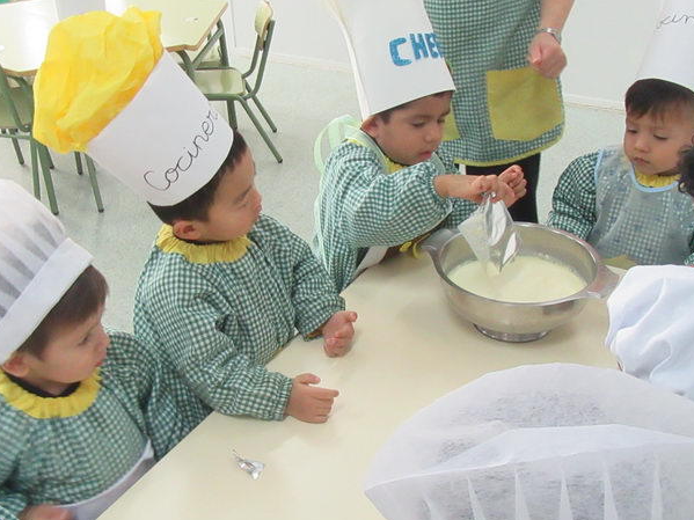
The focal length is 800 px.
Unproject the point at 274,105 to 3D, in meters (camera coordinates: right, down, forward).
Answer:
(-0.35, -0.73, 3.79)

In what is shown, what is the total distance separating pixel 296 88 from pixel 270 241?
2.77m

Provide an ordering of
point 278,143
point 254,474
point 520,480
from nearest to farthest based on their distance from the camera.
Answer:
point 520,480 < point 254,474 < point 278,143

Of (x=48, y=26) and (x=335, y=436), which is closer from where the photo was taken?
(x=335, y=436)

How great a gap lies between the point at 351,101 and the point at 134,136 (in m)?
2.85

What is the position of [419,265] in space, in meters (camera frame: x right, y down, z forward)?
(0.13, 0.01, 1.43)

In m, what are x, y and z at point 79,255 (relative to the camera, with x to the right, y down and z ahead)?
(-0.34, -0.01, 0.99)

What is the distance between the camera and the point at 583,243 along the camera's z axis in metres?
1.29

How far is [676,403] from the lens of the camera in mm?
622

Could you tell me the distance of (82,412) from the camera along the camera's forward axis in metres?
1.06

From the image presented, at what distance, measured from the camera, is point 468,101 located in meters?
1.64

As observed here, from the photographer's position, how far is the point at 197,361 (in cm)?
110

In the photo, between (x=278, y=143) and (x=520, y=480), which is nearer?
(x=520, y=480)

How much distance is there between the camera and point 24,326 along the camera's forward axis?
3.08 feet

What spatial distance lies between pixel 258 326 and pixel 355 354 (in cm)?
16

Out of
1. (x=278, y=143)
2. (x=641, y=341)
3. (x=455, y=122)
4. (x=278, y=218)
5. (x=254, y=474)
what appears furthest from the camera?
(x=278, y=143)

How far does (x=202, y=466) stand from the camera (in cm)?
101

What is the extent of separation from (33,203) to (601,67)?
9.68 ft

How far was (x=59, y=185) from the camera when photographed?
3221mm

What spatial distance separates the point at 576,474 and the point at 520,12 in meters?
1.25

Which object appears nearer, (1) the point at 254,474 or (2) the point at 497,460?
(2) the point at 497,460

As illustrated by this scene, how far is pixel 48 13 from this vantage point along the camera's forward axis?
3303mm

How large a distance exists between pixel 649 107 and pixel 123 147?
3.08ft
